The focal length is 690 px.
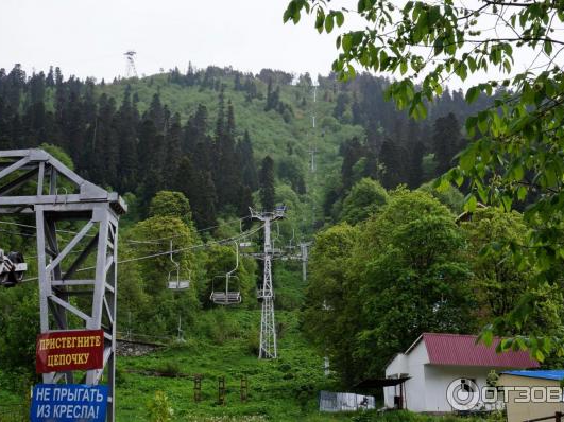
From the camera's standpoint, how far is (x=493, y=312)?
110 ft

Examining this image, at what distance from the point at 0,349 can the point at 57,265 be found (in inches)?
755

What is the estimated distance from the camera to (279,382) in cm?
4166

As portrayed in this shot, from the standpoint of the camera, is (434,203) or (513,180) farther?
(434,203)

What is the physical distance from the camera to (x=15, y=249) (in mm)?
47943

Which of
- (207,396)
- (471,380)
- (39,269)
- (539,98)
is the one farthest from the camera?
(207,396)

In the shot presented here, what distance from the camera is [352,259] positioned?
40097 millimetres

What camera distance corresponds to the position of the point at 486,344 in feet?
18.5

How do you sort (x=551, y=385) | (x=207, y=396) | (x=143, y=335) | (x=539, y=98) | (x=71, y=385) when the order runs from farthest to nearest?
(x=143, y=335) > (x=207, y=396) > (x=551, y=385) > (x=71, y=385) > (x=539, y=98)

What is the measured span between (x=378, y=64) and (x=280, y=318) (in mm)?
62493

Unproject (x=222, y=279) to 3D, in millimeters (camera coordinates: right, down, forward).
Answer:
(-6044, 6963, 69919)

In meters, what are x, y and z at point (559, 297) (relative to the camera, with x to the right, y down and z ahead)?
(11.76, 3.67, 29.09)

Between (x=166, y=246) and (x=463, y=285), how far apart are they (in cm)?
3430

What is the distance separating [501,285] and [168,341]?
2960 cm

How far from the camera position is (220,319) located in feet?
202

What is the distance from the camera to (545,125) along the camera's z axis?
6074 mm

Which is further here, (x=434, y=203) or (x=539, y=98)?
(x=434, y=203)

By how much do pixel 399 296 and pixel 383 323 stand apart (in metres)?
1.68

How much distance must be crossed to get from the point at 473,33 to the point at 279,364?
43221 millimetres

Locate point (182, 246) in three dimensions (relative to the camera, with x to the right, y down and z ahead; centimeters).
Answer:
(-902, 322, 6222)

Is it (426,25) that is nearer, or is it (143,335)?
(426,25)

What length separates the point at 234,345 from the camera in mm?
55528

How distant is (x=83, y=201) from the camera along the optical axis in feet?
47.4
